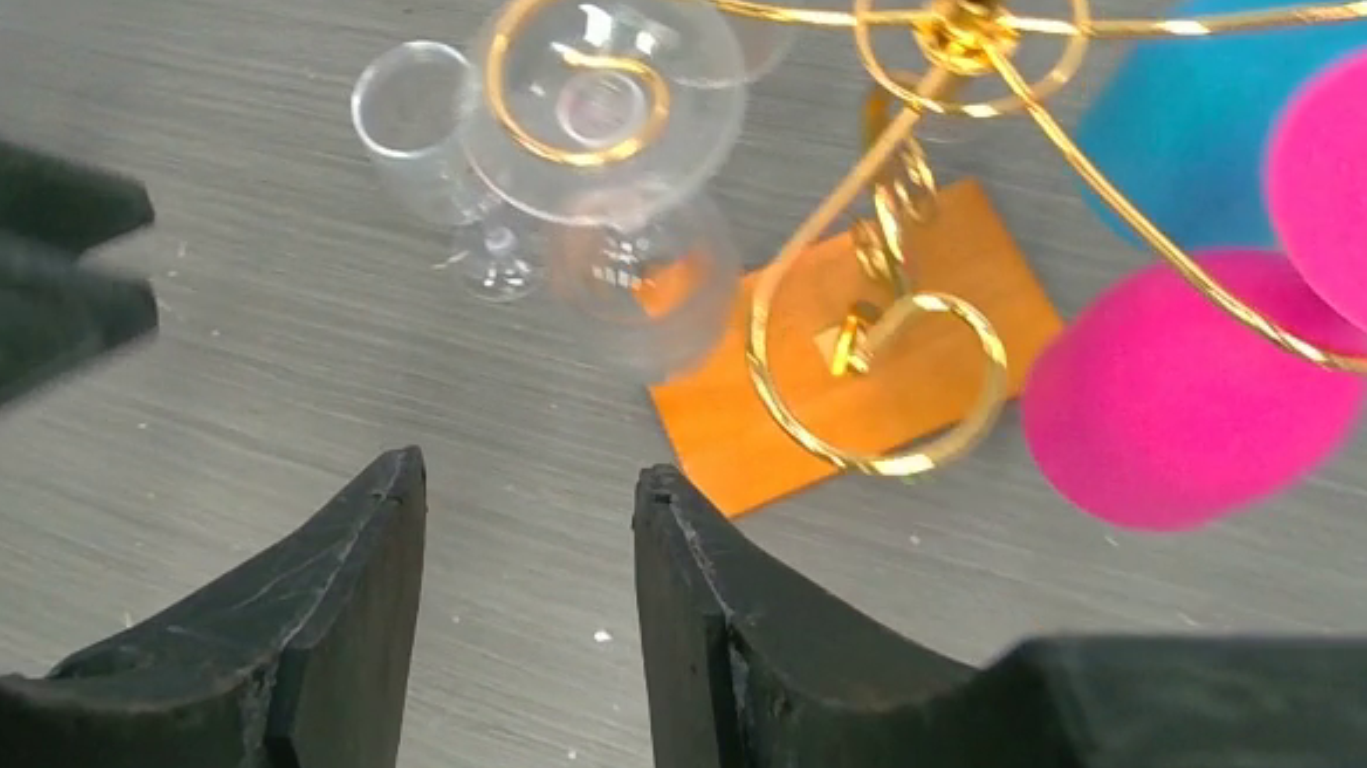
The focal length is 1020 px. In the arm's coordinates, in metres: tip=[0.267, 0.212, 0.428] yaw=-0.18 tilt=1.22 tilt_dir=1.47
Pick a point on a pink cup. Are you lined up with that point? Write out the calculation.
Pink cup: pixel (1183, 420)
Spot straight below the gripper: (701, 651)
Gap right in the picture ~ 0.154 m
Gap up in the picture ~ 0.047 m
Picture right, in the arm's axes = (cos(yaw), sin(yaw)) = (cos(-0.18), sin(-0.18)) = (0.984, -0.179)
Picture up, in the arm's axes = (-sin(yaw), cos(yaw)) = (0.179, 0.984)
Move = gap right * picture right + gap up * picture up = 0.154 * (0.984, -0.179) + 0.047 * (0.179, 0.984) = (0.160, 0.019) m
Target = tip + move = (0.267, 0.212) + (0.160, 0.019) = (0.427, 0.231) m
Distance to move = sqrt(0.160**2 + 0.019**2) = 0.161 m
Lined up (within 0.02 m)? 0.161 >= 0.02, so no
